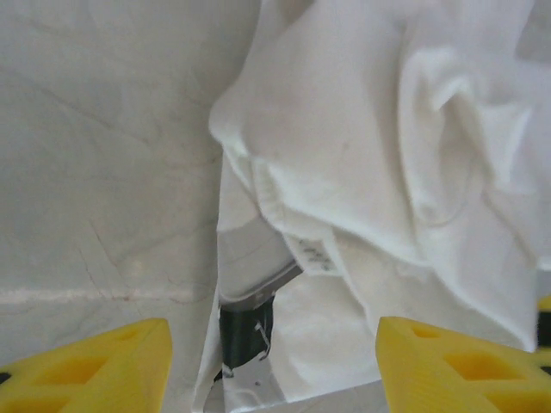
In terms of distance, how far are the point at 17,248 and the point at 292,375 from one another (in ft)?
0.461

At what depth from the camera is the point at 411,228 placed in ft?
0.440

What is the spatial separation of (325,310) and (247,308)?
43 millimetres

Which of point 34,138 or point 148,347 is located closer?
point 148,347

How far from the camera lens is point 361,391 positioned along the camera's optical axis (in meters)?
0.241

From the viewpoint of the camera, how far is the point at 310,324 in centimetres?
17.2

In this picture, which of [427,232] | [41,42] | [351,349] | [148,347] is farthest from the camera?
[351,349]

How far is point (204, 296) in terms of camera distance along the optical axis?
160mm

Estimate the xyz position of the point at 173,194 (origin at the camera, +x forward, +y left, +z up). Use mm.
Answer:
(141, 40, 5)

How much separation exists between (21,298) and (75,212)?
0.037 m

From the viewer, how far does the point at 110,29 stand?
11.6cm

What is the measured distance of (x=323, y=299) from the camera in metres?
0.168

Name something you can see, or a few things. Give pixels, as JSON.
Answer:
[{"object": "care label", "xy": [314, 255]}]

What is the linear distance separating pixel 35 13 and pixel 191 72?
51mm

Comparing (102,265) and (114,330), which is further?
(102,265)

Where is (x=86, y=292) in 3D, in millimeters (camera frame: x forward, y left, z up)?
(133, 73, -34)

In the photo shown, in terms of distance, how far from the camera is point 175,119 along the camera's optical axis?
5.27 inches

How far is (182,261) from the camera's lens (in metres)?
0.150
